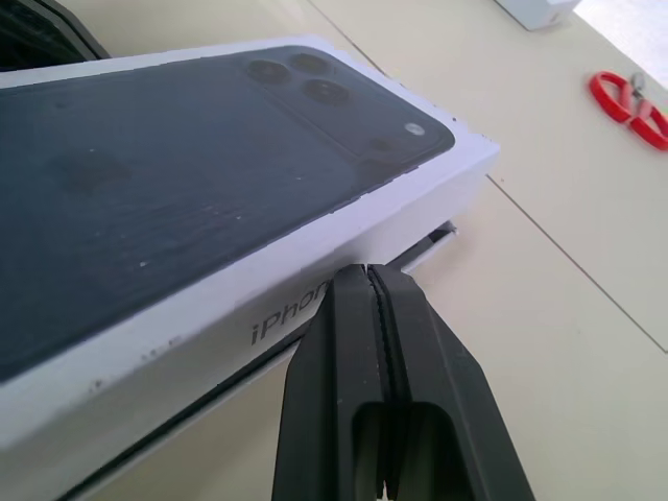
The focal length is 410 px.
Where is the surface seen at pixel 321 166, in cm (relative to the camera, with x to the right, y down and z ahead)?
(-0.2, -2.3, 11.2)

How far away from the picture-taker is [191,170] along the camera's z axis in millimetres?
99

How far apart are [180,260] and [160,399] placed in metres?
0.027

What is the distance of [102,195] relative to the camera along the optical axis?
0.088 metres

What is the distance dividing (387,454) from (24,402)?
56 mm

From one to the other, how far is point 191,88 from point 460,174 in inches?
3.44

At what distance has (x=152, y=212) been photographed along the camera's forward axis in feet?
0.289

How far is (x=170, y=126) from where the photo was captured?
10.8 centimetres

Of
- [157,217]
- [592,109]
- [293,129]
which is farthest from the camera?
[592,109]

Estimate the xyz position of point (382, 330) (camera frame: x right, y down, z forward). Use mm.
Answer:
(9, 14, 71)

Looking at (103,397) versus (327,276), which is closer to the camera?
(103,397)

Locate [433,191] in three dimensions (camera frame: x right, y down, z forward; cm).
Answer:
(3.0, -1.7, 11.8)

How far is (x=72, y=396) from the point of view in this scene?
0.065m

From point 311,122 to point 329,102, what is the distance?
0.017 m

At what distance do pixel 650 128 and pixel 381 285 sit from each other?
0.397 meters

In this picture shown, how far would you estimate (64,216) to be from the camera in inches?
3.25

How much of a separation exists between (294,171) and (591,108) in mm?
359

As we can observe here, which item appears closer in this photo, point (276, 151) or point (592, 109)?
point (276, 151)

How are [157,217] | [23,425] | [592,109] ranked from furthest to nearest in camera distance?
[592,109] → [157,217] → [23,425]

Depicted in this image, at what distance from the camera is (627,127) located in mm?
360

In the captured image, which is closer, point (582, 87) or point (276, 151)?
point (276, 151)

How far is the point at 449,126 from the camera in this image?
14.7 centimetres

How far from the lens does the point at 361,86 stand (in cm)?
15.4
